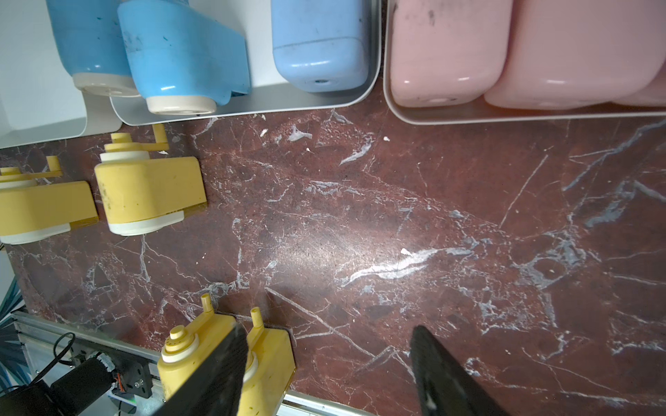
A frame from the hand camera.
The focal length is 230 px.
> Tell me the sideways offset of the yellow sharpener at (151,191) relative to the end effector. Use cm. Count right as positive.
-16.8
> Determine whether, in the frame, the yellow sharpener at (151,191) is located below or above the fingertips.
above
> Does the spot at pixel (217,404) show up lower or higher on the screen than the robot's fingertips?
lower
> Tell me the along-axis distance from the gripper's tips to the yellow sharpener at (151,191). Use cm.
13.8
